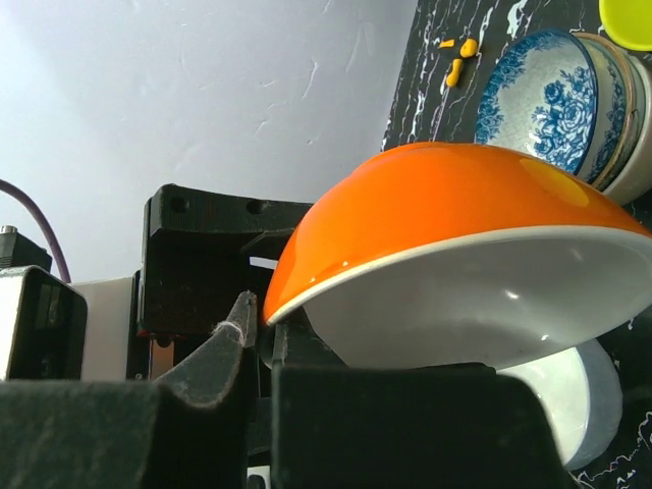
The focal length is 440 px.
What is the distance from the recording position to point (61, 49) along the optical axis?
59.5 cm

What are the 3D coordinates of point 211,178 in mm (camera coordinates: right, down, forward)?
(-187, -107, 710)

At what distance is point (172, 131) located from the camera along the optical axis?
0.670 m

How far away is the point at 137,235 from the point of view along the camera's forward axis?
71.0 cm

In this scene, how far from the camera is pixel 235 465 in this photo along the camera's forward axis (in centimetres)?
5.7

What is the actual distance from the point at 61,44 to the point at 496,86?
0.581 meters

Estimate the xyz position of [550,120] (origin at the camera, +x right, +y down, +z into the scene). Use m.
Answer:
(0.167, -0.092, 0.340)

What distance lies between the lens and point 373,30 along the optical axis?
69.7cm

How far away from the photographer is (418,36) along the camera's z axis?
2.241 feet

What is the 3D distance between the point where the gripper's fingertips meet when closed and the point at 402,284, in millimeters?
62

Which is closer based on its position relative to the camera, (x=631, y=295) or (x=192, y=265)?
(x=631, y=295)

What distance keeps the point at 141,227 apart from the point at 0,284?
61.4cm

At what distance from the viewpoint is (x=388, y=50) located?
0.714 metres

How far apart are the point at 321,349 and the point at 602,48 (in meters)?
0.283

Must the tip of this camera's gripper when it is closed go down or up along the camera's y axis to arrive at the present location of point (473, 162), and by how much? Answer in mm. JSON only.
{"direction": "up", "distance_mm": 39}

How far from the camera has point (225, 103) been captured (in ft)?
2.218

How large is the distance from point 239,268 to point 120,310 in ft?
0.175

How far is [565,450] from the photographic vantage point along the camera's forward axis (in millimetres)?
287

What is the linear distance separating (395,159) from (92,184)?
671 mm

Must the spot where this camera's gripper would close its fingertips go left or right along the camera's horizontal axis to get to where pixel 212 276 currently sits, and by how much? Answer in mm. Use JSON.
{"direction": "left", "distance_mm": 32}

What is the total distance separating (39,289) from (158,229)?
0.047m

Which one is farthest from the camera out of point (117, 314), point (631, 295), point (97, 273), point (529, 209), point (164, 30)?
point (97, 273)

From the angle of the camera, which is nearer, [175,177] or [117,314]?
[117,314]

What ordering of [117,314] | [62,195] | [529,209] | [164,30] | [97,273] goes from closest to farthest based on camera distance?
1. [529,209]
2. [117,314]
3. [164,30]
4. [62,195]
5. [97,273]

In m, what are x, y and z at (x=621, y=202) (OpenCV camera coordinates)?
(0.193, -0.028, 0.300)

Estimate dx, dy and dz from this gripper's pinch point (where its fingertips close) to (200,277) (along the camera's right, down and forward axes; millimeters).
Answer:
(-36, -5, 38)
